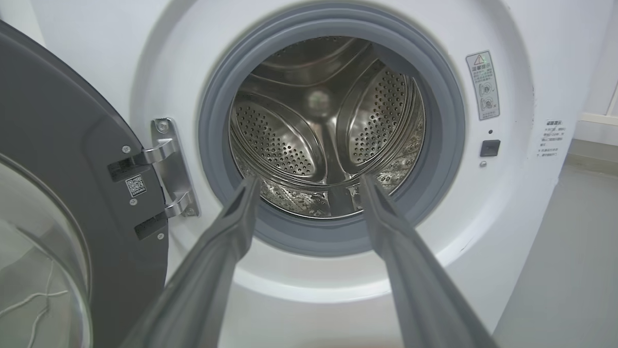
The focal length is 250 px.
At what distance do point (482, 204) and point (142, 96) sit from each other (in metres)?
0.47

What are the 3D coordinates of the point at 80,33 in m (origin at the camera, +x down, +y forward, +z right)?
(-0.146, 0.252, -0.238)

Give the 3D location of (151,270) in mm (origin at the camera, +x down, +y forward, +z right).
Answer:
(117, 313, -193)

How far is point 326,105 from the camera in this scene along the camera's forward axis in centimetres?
67.8

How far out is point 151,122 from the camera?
0.31 metres

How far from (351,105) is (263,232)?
0.44 metres

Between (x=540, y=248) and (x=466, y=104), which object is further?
(x=540, y=248)

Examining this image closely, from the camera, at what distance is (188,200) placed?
358mm

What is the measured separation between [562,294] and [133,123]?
1004mm

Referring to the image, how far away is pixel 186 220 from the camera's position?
37.6 cm

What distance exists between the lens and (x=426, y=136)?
0.36 m

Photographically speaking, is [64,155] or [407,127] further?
[407,127]

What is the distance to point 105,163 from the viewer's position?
0.821 feet

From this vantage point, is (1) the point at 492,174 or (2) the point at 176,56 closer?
(2) the point at 176,56

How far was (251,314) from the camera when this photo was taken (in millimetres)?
448

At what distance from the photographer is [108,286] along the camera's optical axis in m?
0.27

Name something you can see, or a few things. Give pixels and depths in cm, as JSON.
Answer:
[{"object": "drum", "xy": [322, 127], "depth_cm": 70.4}]

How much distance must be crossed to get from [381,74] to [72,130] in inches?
24.35
